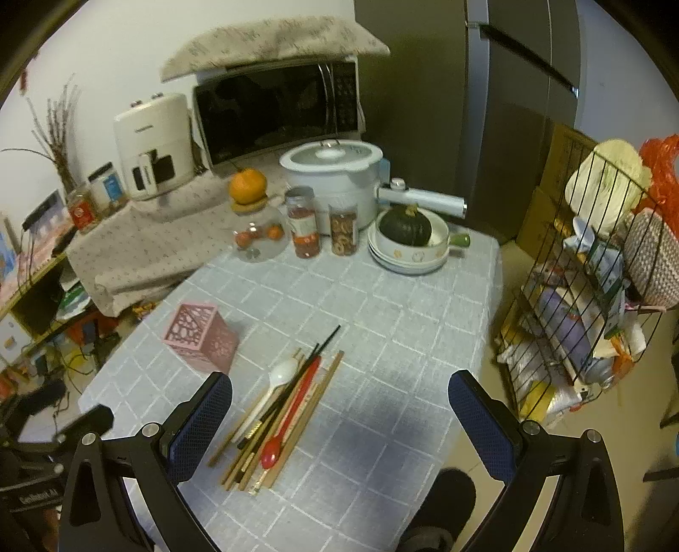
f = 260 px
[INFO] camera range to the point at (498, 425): 67 millimetres
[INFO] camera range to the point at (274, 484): 269 millimetres
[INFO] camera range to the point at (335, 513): 242 millimetres
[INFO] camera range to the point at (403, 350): 401 millimetres
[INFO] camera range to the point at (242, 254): 564 millimetres
